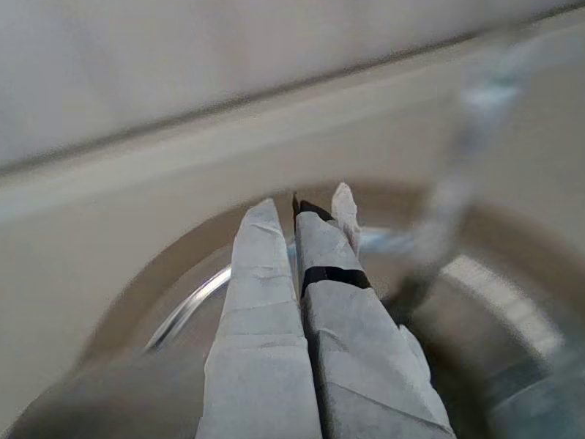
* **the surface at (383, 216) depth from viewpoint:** 10.9 in
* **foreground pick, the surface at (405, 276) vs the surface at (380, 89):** the surface at (405, 276)
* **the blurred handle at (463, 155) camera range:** 11.7 in
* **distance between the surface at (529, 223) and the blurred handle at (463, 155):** 2.2 in
